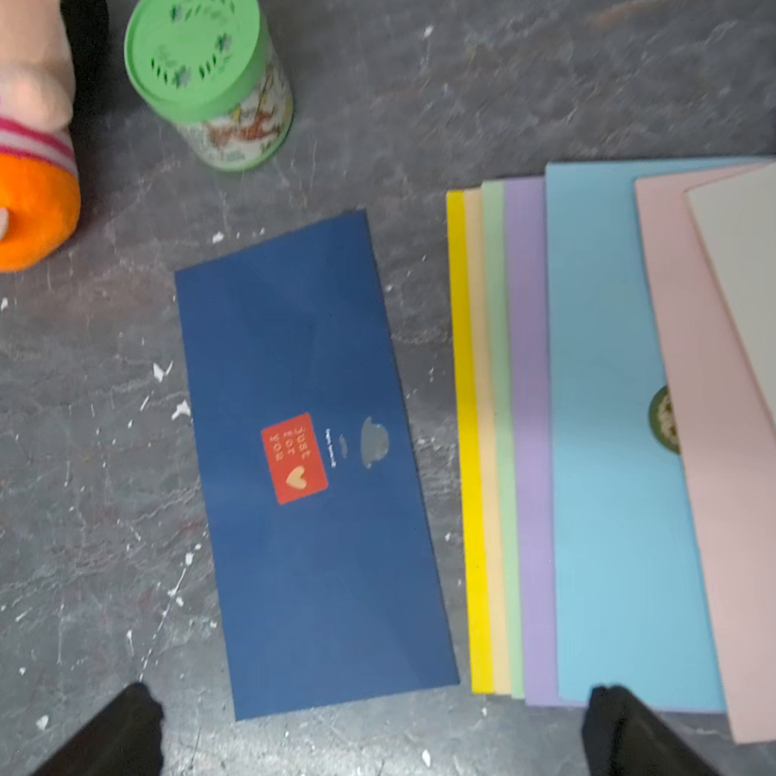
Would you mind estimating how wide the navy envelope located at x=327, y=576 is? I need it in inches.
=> 4.3 in.
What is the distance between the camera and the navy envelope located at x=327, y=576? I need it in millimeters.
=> 243 mm.
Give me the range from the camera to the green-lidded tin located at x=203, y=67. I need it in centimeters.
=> 22.8 cm.
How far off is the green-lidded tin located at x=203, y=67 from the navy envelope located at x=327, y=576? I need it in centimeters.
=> 22.7 cm.
